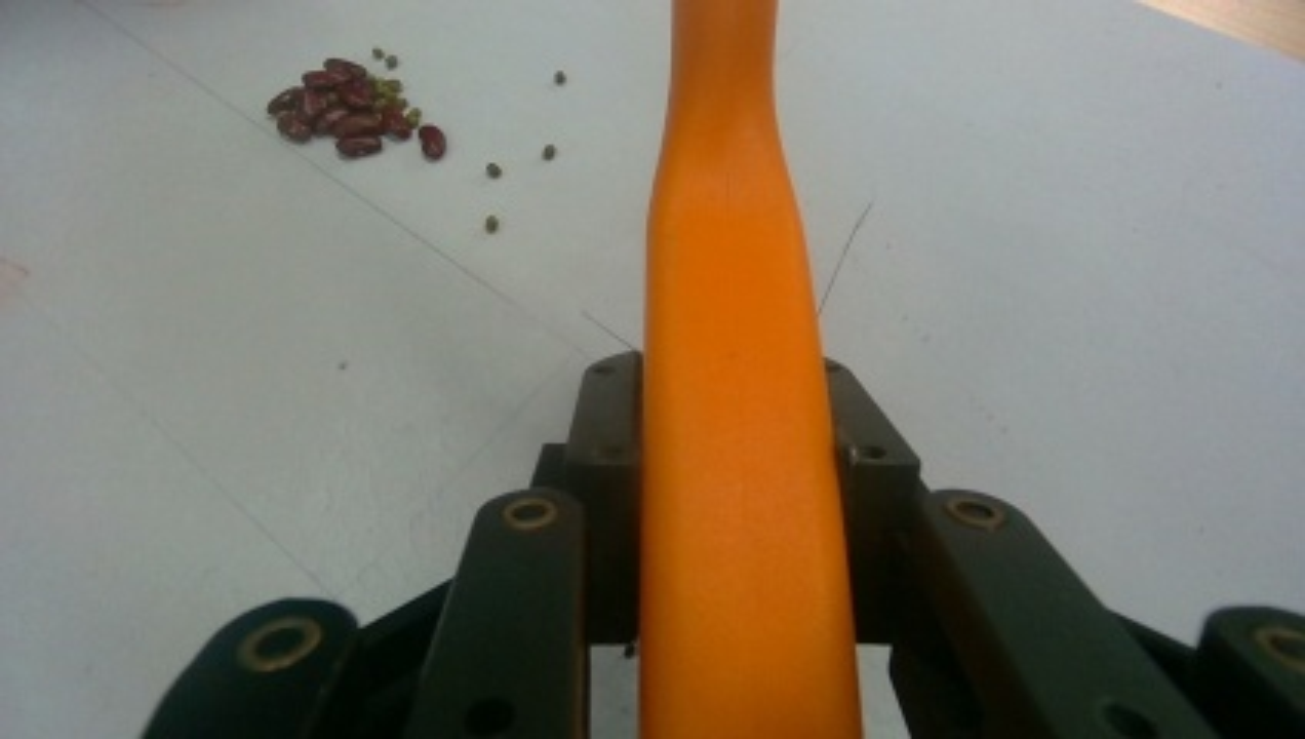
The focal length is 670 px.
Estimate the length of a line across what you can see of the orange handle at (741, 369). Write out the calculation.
Actual span: about 2.2 cm
Edge pixels: (647, 369), (823, 369)
Span in the image = 823 - 647 = 176 px
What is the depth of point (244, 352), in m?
0.20
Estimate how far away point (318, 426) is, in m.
0.19
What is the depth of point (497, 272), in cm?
21.5
